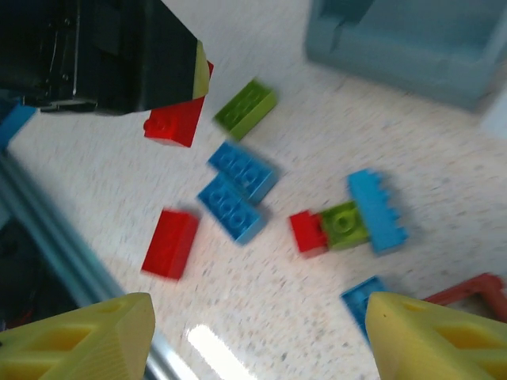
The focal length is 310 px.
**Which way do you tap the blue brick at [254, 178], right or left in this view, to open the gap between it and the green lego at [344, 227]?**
Left

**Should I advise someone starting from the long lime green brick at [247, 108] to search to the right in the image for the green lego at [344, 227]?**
Yes

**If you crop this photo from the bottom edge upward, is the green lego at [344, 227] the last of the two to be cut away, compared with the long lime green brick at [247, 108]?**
No

